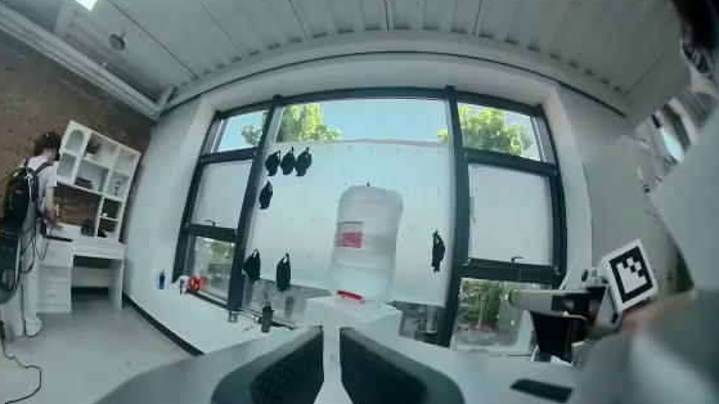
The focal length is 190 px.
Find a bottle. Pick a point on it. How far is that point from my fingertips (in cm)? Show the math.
Where the fingertips would meet: at (347, 318), depth ~ 11.0 cm
Bottle: at (362, 269), depth ~ 67.8 cm
Ahead = object depth - fingertip depth = 67.8 - 11.0 = 56.8 cm
Right of the fingertips ~ 9.3 cm
Down from the fingertips ~ 9.0 cm
Total distance = sqrt(ahead**2 + right**2 + down**2) = sqrt(56.8**2 + 9.3**2 + 9.0**2) = 58.3 cm
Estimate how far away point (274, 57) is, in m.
1.460
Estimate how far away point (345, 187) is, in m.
1.536
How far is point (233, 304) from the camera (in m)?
1.559
